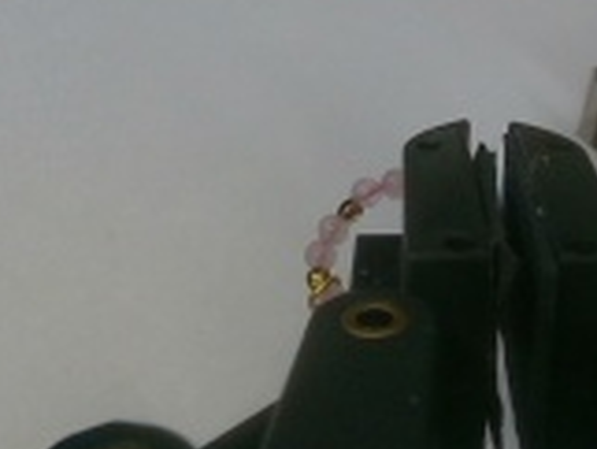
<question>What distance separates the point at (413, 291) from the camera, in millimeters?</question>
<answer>80 millimeters</answer>
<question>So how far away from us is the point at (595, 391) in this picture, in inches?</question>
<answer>3.0 inches</answer>
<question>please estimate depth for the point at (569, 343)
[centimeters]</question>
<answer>7.5 centimeters</answer>
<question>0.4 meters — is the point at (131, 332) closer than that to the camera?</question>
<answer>yes</answer>
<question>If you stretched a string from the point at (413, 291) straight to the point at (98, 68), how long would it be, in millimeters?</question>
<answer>225 millimeters</answer>
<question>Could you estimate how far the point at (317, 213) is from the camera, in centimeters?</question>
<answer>24.7 centimeters</answer>
